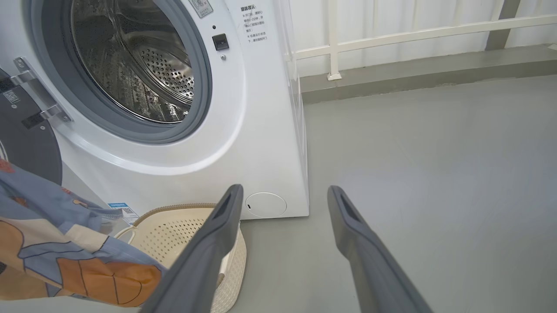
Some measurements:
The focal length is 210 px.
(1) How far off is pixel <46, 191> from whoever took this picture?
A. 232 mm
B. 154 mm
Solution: A
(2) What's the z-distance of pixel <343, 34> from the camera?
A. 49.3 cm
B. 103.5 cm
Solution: B
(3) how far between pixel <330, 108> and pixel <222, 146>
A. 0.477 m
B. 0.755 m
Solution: B
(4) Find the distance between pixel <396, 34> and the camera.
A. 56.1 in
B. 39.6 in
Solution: B
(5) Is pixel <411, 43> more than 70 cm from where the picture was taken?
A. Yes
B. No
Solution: A
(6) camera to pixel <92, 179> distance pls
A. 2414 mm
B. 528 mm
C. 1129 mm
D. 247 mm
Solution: B
